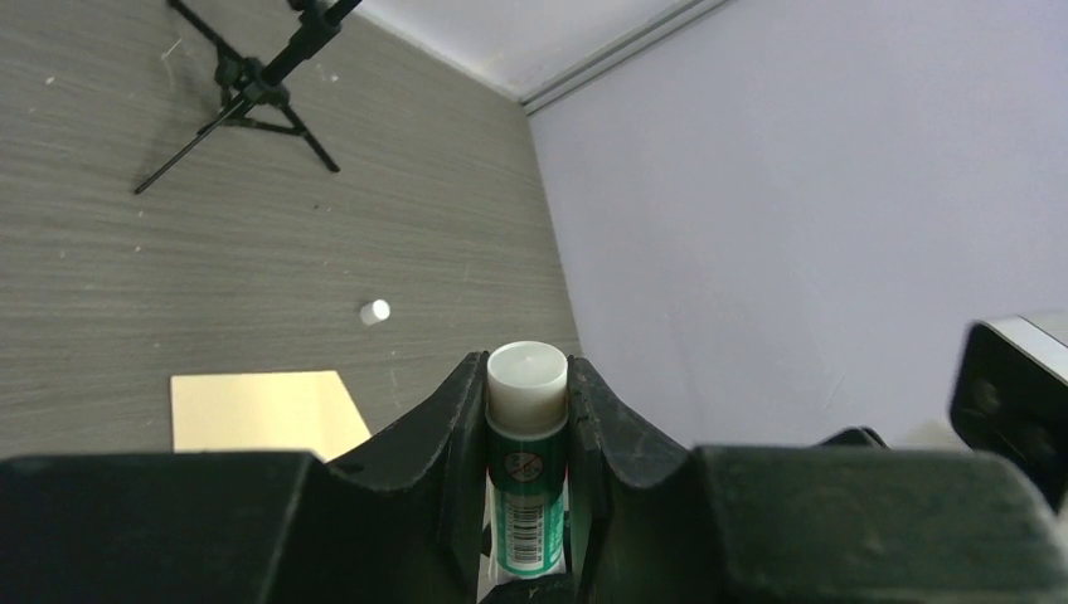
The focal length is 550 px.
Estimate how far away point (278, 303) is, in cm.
45.5
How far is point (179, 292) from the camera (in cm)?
39.3
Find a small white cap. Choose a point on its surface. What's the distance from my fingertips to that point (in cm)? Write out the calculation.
Where the fingertips would meet: at (524, 370), depth: about 14.9 cm
Small white cap: at (528, 364), depth: about 11.8 cm
Forward = object depth - fingertip depth = 11.8 - 14.9 = -3.1 cm
Right of the fingertips: about 0.1 cm
Down from the fingertips: about -0.5 cm
Distance = sqrt(forward^2 + right^2 + down^2) = sqrt((-3.1)^2 + 0.1^2 + (-0.5)^2) = 3.1 cm
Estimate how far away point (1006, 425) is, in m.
0.14
